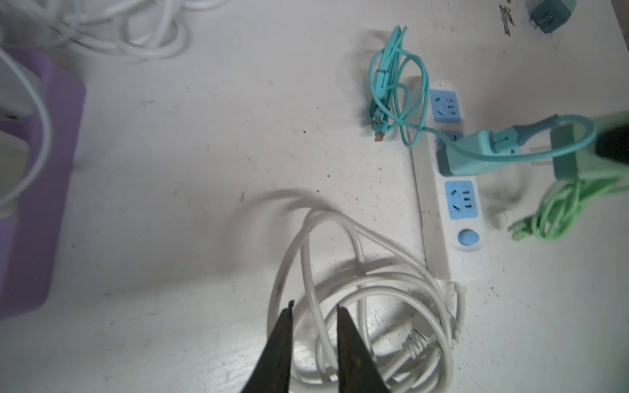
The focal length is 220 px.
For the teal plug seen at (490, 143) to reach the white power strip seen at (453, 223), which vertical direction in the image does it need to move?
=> down
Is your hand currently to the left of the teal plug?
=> Yes.
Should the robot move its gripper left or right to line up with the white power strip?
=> right
